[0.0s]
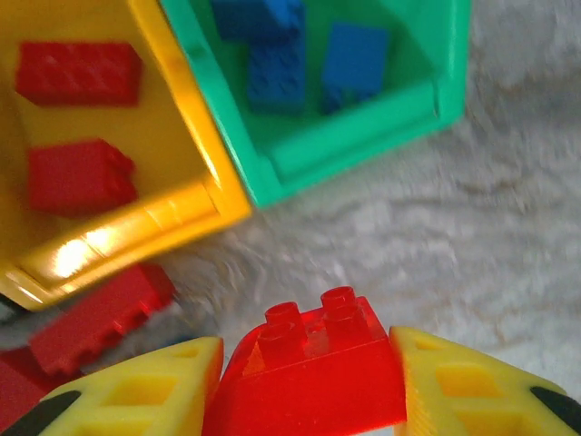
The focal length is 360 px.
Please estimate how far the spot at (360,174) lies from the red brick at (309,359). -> 5.8 inches
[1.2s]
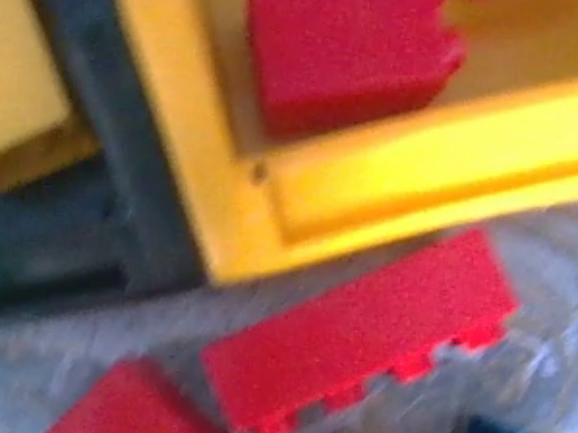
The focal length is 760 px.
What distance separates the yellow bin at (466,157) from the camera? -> 6.0 inches
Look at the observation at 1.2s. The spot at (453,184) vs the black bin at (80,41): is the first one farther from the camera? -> Yes
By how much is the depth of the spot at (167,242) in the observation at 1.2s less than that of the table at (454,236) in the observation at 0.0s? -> 2.4 inches
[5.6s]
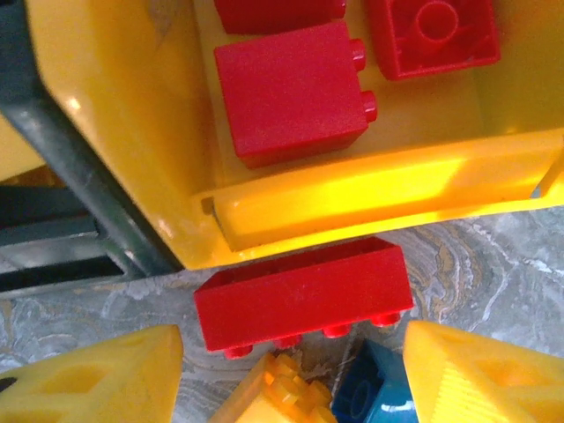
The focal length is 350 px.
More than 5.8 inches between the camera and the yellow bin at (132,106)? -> No
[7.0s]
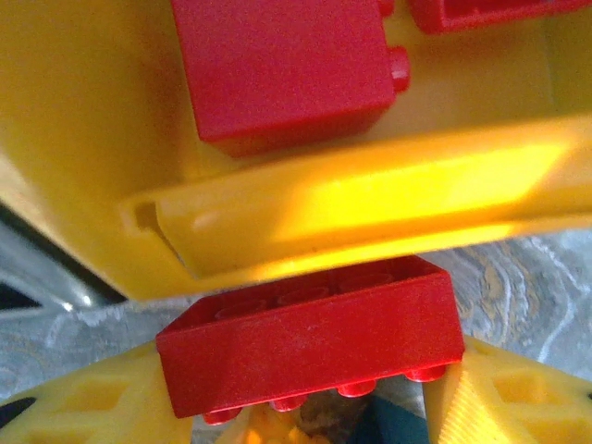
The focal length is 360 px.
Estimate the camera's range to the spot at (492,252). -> 4.1 inches
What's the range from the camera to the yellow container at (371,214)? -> 2.6 inches
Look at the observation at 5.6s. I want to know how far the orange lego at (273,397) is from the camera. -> 4.2 inches
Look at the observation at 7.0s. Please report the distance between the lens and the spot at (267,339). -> 2.8 inches
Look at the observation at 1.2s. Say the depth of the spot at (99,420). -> 6.0 inches
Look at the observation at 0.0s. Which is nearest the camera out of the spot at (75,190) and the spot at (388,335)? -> The spot at (388,335)
